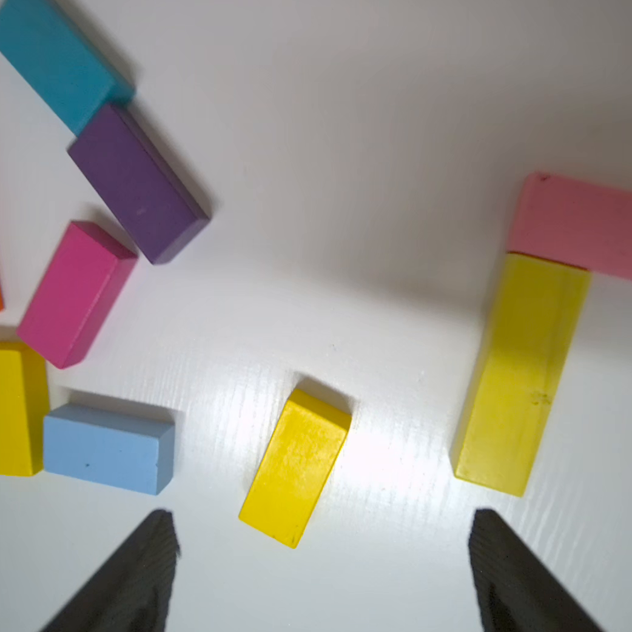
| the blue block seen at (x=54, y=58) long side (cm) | 6.2 |
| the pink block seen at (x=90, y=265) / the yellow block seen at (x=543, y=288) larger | yellow block |
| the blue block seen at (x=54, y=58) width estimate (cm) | 3.1 |
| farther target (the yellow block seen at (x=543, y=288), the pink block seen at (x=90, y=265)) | pink block |
